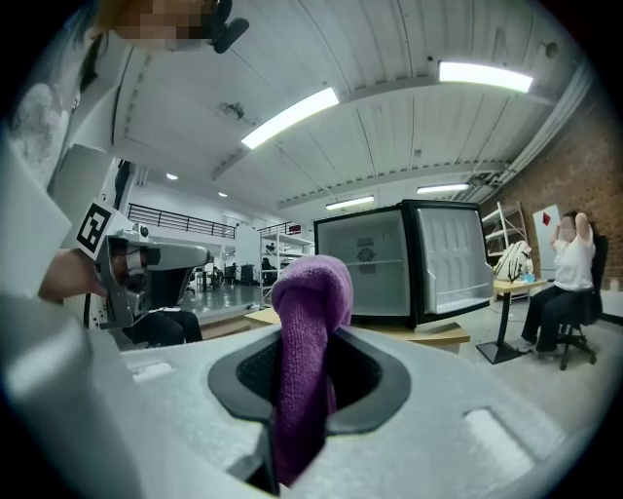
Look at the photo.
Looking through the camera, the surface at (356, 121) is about 156 cm away.
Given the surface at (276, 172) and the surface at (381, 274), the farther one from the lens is the surface at (276, 172).
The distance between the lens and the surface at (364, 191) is 330 cm.
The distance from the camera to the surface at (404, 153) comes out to 208 cm.
